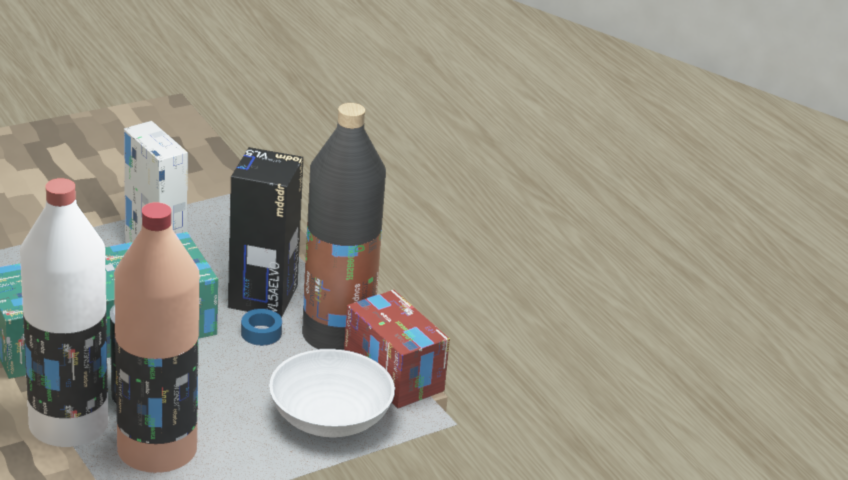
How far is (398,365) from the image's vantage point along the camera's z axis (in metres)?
2.153

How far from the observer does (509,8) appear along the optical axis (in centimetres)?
522.0

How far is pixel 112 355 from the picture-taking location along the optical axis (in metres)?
2.113

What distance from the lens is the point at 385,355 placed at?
7.124 feet

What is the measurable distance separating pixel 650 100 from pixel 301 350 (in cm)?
271.3

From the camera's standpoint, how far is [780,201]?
14.623 feet

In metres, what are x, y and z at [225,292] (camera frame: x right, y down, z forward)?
(-0.248, 0.065, 2.353)

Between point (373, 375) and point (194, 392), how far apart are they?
0.790ft

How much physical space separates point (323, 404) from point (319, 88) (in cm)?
264.6

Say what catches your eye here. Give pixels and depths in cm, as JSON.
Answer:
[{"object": "box", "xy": [264, 230], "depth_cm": 225.1}]

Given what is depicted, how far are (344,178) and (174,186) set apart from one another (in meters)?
0.268

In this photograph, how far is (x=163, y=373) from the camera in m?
1.985

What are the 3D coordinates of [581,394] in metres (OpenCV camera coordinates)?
(0.315, 0.309, 3.769)

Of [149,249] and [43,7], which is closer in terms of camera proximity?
[149,249]

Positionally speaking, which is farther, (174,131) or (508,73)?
(508,73)

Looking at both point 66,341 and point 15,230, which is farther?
point 15,230

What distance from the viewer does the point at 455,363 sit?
3.824m

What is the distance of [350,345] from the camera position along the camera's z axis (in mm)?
2235
